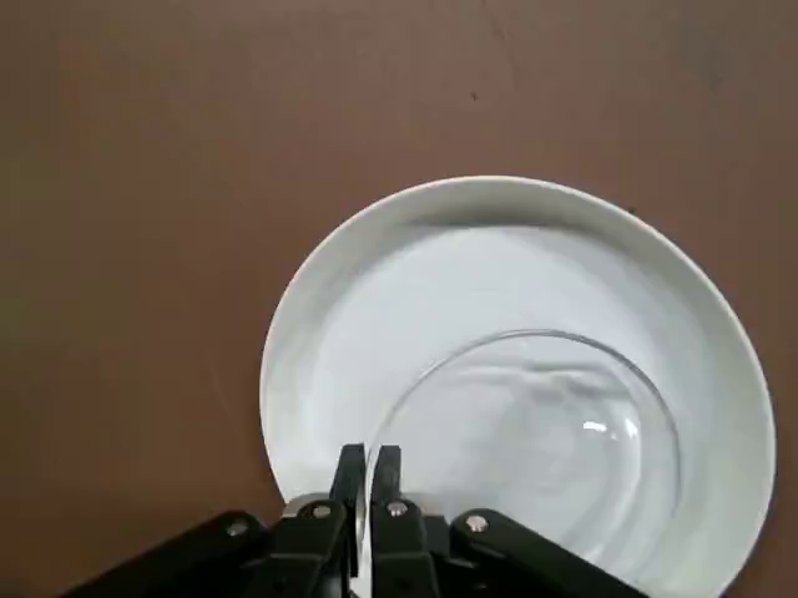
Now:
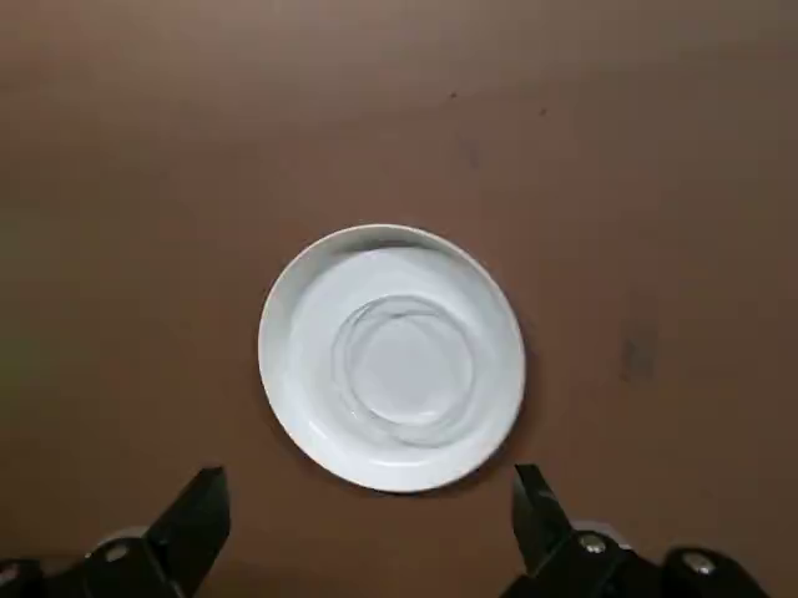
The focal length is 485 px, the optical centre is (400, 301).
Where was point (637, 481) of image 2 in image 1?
out of view
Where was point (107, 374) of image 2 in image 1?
[42, 374]
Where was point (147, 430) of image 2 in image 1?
[89, 464]
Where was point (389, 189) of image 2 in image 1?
[526, 119]
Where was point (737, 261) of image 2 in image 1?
out of view
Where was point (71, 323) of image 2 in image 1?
[0, 292]
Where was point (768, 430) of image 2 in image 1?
out of view
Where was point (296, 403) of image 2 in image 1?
[311, 469]
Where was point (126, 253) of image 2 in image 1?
[81, 196]
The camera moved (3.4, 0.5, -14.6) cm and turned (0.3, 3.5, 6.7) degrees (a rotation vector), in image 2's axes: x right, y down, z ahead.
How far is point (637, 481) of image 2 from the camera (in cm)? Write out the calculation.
Match in image 1: out of view, so can't triangulate
Depth ≈ 31.1 cm
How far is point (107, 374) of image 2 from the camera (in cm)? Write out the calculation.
Match in image 1: (42, 374)
Lens distortion: small
With the camera's turn undone = (42, 374) rotated by (-0.3, -3.5, -6.7) degrees = (6, 425)
Shift in x = 6 − 107 = -101 px
Pixels from centre = 6 − 400 = -394 px
Depth = (focal length × move right − pixels from centre × move ahead) ÷ shift = (485 × 3.4 − (-394) × (-14.6)) ÷ (-101) = (1649 − 5752.4) ÷ (-101) = -4103.4 ÷ (-101) = 40.6 cm
